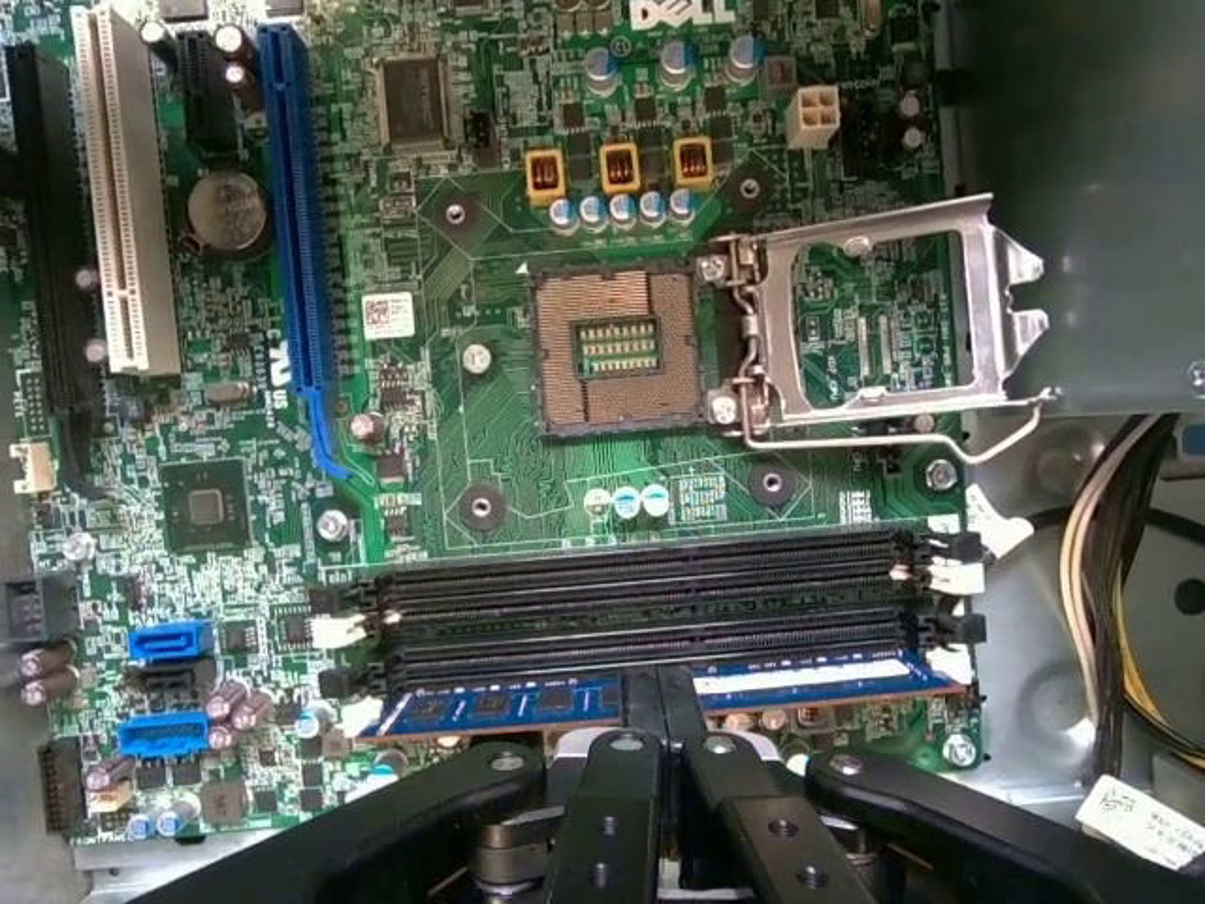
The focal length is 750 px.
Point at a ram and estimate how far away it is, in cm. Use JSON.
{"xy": [507, 705], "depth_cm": 17.5}
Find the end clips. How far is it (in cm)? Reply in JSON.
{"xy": [949, 665], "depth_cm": 17.3}
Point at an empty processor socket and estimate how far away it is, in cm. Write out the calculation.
Location: (612, 347)
Edge pixels: (612, 271), (622, 429)
Size in the image = sqrt((622 - 612)**2 + (429 - 271)**2) = 158 px
True size ~ 4.0 cm
Distance from the camera = focal length * true size / size in the image = 750 * 4.0 / 158 = 19.0 cm
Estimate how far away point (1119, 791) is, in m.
0.169
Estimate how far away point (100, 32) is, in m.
0.173
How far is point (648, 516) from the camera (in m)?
0.191
